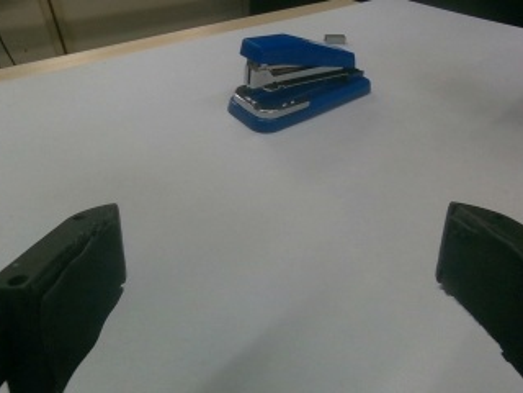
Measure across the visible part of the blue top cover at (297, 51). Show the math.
True size ~ 2.0 cm
Edge pixels: (297, 64), (298, 38)
Size in the image = sqrt((298 - 297)**2 + (64 - 38)**2) = 26 px
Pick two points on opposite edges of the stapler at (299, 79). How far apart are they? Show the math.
True size ~ 6.3 cm
Edge pixels: (299, 38), (299, 121)
Size in the image = 121 - 38 = 83 px
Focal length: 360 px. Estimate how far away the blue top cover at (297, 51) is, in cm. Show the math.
Distance from the camera = focal length * true size / size in the image = 360 * 2.0 / 26 = 27.7 cm
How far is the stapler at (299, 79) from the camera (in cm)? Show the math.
Distance from the camera = focal length * true size / size in the image = 360 * 6.3 / 83 = 27.3 cm
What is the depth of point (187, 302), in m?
0.169
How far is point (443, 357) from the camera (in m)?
0.151
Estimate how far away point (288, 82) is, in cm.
28.7
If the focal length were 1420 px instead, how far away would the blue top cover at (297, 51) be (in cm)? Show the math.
Distance from the camera = focal length * true size / size in the image = 1420 * 2.0 / 26 = 109.2 cm
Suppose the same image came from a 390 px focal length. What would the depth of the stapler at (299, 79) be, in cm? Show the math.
Distance from the camera = focal length * true size / size in the image = 390 * 6.3 / 83 = 29.6 cm
